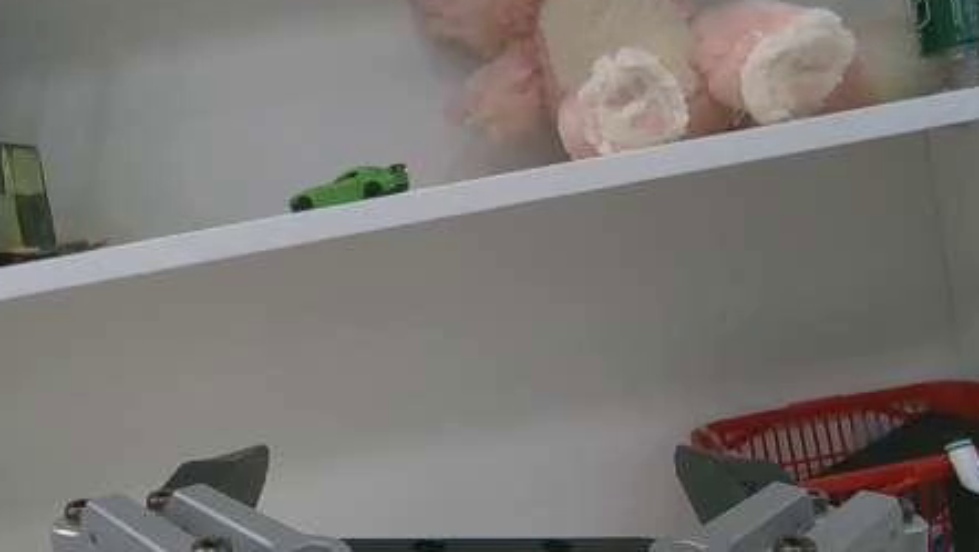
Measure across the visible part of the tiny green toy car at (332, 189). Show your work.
True span ~ 8.1 cm
Edge pixels: (291, 198), (408, 174)
Span in pixels = sqrt((408 - 291)**2 + (198 - 174)**2) = 119 px
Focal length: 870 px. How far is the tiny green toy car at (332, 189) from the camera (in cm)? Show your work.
Distance from the camera = focal length * true span / span in pixels = 870 * 8.1 / 119 = 59.2 cm
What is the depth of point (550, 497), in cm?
74.6
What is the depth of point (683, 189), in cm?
73.2
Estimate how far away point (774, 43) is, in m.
0.53
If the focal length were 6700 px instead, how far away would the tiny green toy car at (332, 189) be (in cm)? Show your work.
Distance from the camera = focal length * true span / span in pixels = 6700 * 8.1 / 119 = 456.1 cm
